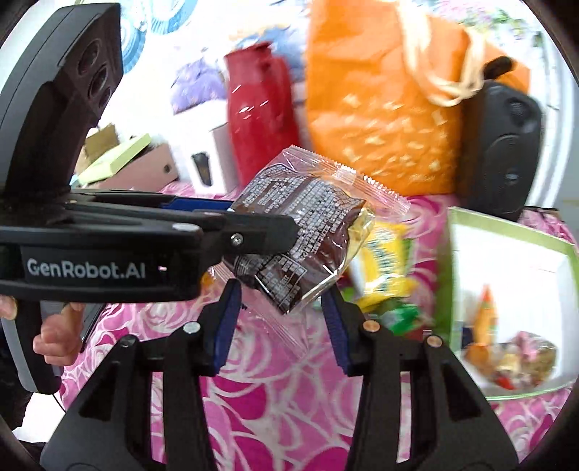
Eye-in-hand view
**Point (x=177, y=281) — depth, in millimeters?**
The camera is 50mm from point (x=177, y=281).

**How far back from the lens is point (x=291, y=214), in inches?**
Looks like 4.7in.

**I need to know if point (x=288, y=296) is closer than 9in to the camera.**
Yes

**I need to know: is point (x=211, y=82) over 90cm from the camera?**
No

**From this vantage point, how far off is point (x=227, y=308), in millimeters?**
The camera is 91mm from point (x=227, y=308).

